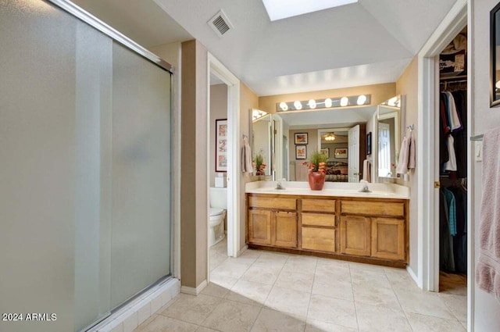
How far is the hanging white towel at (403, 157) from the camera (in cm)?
222.7
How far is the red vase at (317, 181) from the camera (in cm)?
310.2
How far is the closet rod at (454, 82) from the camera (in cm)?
243.6
